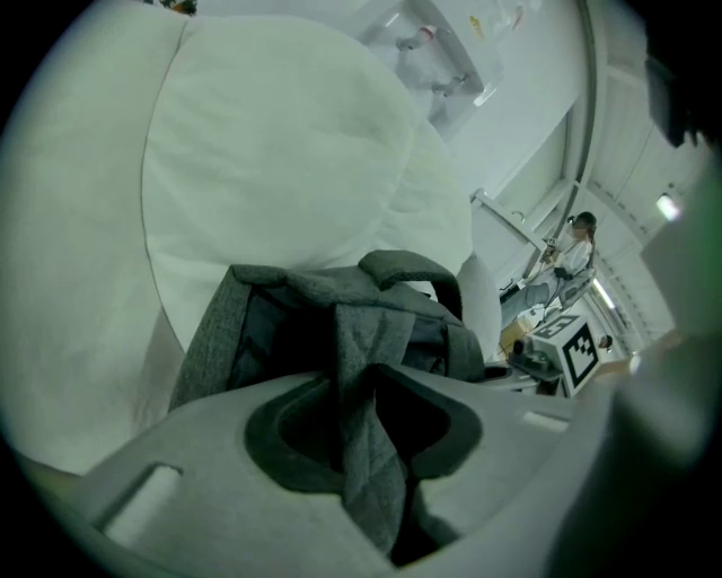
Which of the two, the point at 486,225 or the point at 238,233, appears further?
the point at 486,225

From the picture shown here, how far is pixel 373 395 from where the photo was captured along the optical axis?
9.4 cm

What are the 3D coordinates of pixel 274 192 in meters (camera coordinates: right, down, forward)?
(-0.049, -0.053, 0.084)

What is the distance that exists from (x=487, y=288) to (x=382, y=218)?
26.8cm

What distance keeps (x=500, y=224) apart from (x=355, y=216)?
3.383 ft

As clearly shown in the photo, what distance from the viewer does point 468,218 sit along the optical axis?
0.792 ft

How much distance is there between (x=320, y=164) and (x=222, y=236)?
0.073m

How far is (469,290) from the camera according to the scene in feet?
0.907

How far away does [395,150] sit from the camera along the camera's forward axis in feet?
0.423

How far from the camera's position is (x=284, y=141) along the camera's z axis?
7.4cm

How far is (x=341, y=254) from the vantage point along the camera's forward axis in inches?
5.32

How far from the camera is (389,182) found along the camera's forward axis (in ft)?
0.463

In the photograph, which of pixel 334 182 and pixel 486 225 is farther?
pixel 486 225

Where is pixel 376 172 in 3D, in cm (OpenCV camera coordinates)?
(1.2, -9.3, 12.4)

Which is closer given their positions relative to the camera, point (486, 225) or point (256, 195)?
point (256, 195)

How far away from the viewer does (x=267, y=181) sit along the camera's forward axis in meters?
0.079

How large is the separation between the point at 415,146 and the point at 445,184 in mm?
63

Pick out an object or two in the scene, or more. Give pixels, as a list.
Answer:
- small top handle (412, 272)
